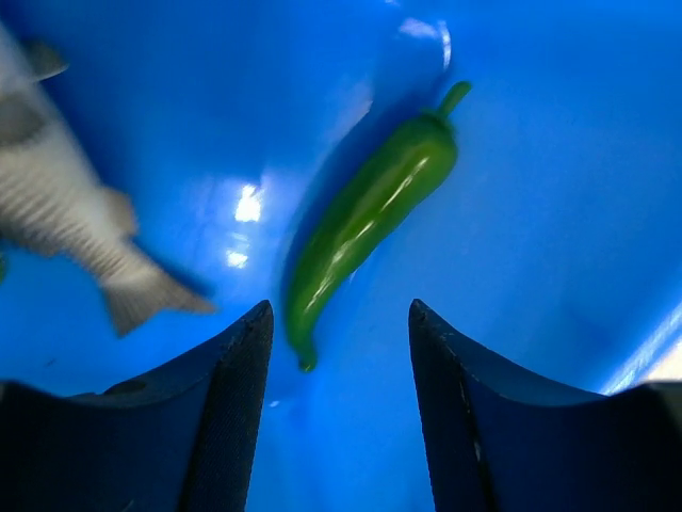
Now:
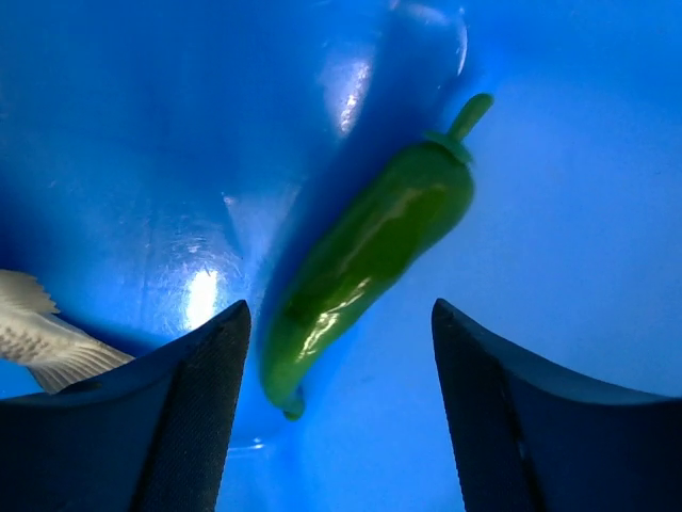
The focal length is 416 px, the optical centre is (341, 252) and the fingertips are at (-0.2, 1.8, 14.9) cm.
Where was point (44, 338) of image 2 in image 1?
[122, 259]
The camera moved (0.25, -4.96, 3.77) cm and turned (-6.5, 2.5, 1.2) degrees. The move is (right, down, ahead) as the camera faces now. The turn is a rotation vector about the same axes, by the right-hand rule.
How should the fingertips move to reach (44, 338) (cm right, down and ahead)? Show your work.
Match in image 1: (122, 259)
Lens distortion: small
Without the rotation = (122, 259) rotated by (6.5, -2.5, -1.2) degrees = (97, 216)
Disparity in y = 216 − 338 = -122 px
Pixels from centre = 216 − 252 = -36 px
Depth = (focal length × move down − pixels from centre × move ahead) ÷ disparity = (416 × (-4.96) − (-36) × 3.77) ÷ (-122) = (-2063.36 − (-135.72)) ÷ (-122) = -1927.64 ÷ (-122) = 15.8 cm
Right of the camera = (x − centre x) × depth ÷ focal length = (44 − 341) × 15.8 ÷ 416 = -11.3 cm
Down from the camera = (y − centre y) × depth ÷ focal length = (338 − 252) × 15.8 ÷ 416 = 3.3 cm
Offset = (right, down, depth) − fingertips = (-11.3, 3.3, 15.8) − (-0.2, 1.8, 14.9) = (-11.1, 1.5, 0.9) cm
Is that point where the fingertips would close? no
